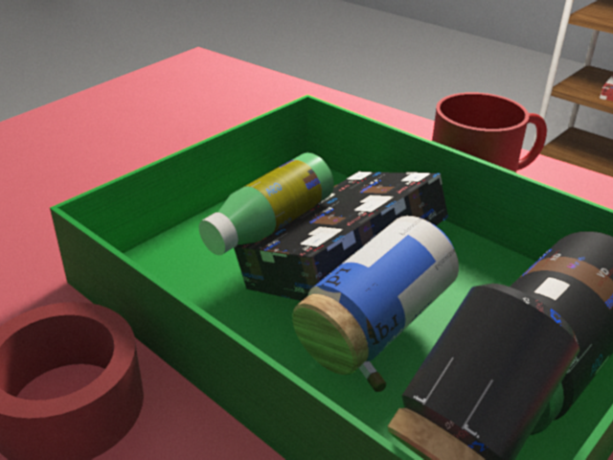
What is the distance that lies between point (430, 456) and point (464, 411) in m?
0.027

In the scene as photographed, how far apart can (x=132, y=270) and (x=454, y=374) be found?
0.766 feet

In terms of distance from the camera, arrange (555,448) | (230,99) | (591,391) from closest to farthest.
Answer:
(555,448)
(591,391)
(230,99)

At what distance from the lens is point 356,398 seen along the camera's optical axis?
46.7 cm

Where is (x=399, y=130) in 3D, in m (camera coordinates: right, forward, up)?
(0.087, 0.642, 0.093)

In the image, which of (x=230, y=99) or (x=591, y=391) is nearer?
(x=591, y=391)

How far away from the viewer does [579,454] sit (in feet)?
1.140

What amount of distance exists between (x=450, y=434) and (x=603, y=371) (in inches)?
8.30

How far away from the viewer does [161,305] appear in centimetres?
45.8

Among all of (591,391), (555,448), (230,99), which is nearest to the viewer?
(555,448)

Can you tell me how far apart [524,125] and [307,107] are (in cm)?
21.6

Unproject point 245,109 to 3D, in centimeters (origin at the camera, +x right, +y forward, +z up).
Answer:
(-7.6, 85.1, 15.1)

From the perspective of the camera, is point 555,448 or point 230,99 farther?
point 230,99

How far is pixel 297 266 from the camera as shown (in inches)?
19.58

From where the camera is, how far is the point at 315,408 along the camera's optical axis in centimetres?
37.8

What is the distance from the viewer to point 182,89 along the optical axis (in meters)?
0.900

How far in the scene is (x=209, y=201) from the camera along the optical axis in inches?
25.75

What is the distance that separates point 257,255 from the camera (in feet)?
1.728

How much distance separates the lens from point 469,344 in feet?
1.150

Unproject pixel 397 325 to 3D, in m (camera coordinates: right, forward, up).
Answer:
(0.061, 0.455, -0.063)

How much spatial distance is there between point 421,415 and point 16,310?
34.7 cm

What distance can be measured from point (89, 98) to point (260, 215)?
1.517ft
